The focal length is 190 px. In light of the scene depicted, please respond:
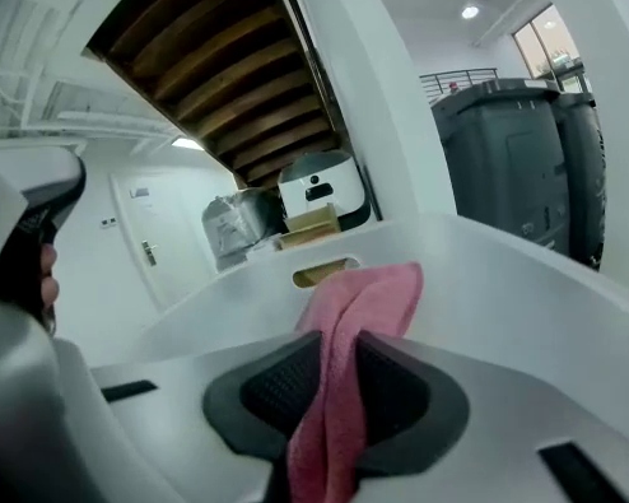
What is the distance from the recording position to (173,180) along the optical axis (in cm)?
269.0

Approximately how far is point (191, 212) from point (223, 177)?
1332mm

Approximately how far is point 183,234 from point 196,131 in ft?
5.642

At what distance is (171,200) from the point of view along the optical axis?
2.607m

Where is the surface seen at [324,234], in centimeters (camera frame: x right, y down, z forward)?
(4.7, -8.3, 96.1)

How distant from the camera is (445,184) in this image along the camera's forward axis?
0.361m

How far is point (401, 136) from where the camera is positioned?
0.350 meters

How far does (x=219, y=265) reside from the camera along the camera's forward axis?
1.513 meters

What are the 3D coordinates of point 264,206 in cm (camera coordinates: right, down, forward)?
(-40.1, -34.7, 149.1)

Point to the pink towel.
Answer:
(343, 427)

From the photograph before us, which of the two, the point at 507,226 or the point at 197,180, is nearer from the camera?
the point at 507,226

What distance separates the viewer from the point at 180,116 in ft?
4.289

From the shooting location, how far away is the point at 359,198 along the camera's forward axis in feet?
3.634

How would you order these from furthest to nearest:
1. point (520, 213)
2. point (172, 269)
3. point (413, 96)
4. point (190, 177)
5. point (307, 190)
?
point (190, 177)
point (172, 269)
point (307, 190)
point (520, 213)
point (413, 96)

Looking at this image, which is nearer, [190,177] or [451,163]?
[451,163]

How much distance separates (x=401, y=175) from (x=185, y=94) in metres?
1.924

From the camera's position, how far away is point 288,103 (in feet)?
4.959

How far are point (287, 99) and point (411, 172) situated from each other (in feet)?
5.623
